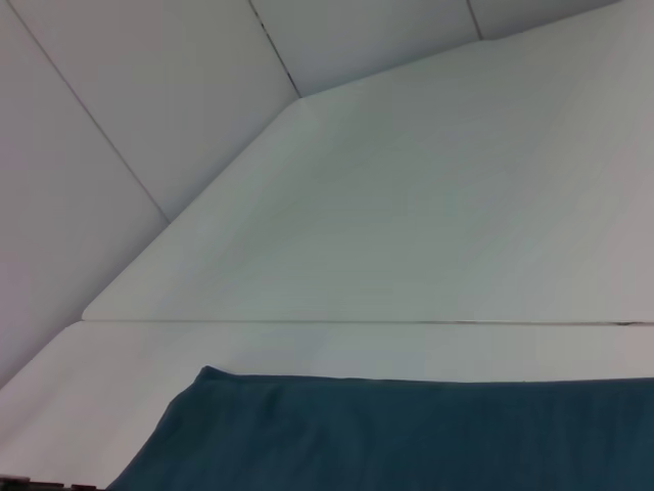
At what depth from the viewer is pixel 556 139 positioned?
60.0 centimetres

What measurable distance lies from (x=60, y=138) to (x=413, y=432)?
70.1 centimetres

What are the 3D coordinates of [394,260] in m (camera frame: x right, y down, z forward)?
(0.057, 0.012, 0.568)

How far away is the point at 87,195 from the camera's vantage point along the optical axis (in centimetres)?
90.0

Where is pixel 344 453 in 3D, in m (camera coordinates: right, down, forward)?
(0.008, 0.135, 0.407)

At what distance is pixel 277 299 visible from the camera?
0.619 metres

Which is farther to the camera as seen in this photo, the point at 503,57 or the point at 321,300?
the point at 503,57

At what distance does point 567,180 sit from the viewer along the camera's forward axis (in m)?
0.534

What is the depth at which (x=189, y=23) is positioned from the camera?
41.03 inches

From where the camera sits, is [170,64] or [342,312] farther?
[170,64]

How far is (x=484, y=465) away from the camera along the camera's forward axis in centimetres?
34.7

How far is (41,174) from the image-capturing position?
85.2 centimetres

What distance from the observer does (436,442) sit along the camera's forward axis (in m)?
0.376

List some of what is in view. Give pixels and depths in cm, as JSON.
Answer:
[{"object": "shirt", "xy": [409, 435], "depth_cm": 39.1}]

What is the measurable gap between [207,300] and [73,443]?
0.195m

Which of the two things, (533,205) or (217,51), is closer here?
(533,205)

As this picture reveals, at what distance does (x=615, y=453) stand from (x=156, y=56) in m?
0.898

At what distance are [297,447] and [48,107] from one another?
65.8 cm
